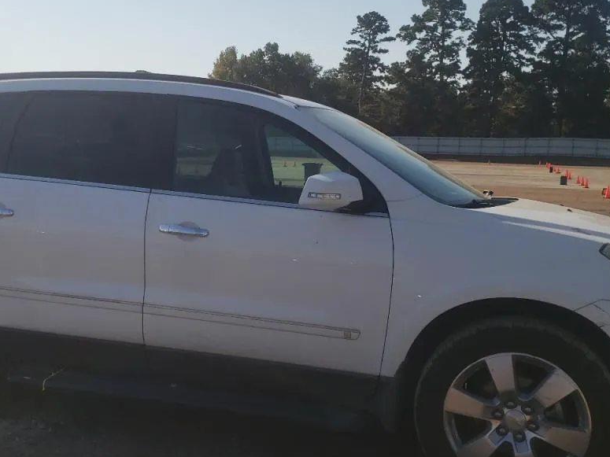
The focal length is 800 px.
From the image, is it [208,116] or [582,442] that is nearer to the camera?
[582,442]

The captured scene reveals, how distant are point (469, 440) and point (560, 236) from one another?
970mm

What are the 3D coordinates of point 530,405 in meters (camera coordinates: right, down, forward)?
(0.94, 0.74, 3.40)

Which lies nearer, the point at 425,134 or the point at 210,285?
the point at 210,285

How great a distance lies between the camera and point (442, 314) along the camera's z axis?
3516 mm

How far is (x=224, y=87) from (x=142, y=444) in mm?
1862

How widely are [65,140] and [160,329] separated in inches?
45.6

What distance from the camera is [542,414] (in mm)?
3399

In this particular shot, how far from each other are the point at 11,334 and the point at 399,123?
73613 millimetres

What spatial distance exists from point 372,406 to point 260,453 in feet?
2.25

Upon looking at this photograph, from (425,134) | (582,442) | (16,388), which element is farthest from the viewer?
(425,134)

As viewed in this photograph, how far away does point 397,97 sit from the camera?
76.6m

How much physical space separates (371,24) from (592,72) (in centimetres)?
2092

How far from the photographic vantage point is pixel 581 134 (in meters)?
74.7

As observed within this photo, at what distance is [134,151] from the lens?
4.01 m

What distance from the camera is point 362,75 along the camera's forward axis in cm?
7881

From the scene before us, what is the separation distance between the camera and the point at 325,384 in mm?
3655

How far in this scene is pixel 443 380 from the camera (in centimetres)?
346

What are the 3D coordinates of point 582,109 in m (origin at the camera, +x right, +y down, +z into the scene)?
(25.41, -10.91, 74.40)

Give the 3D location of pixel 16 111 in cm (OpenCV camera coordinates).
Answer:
(-158, -64, 428)

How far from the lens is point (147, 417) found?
4371mm

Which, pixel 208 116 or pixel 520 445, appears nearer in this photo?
pixel 520 445

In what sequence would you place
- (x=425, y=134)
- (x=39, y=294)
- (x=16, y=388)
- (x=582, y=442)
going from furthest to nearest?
(x=425, y=134)
(x=16, y=388)
(x=39, y=294)
(x=582, y=442)
